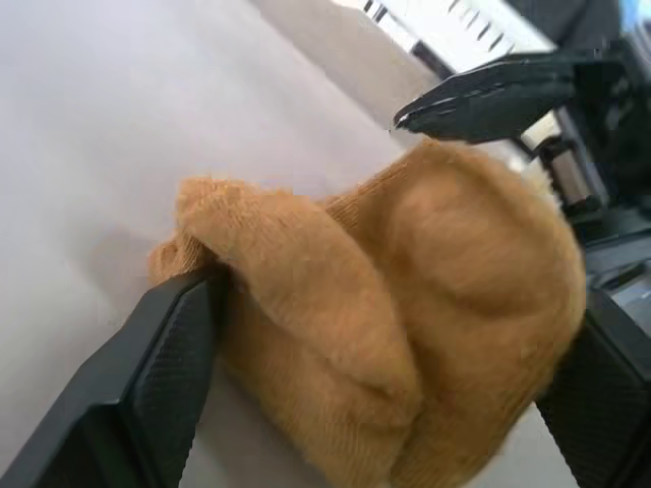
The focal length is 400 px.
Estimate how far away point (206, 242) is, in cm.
8.0
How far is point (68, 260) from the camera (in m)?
0.095
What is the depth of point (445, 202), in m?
0.079
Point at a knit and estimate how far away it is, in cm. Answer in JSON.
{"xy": [408, 307], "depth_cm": 8.3}
